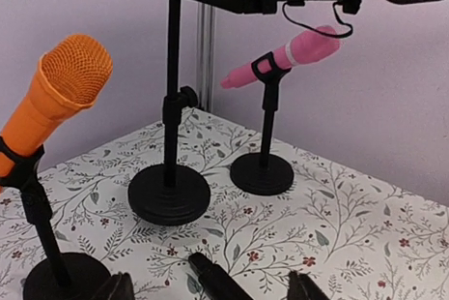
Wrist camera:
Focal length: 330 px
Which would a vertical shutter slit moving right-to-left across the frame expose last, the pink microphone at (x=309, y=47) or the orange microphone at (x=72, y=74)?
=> the orange microphone
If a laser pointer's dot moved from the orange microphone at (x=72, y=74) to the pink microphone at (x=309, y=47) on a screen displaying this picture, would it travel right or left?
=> right
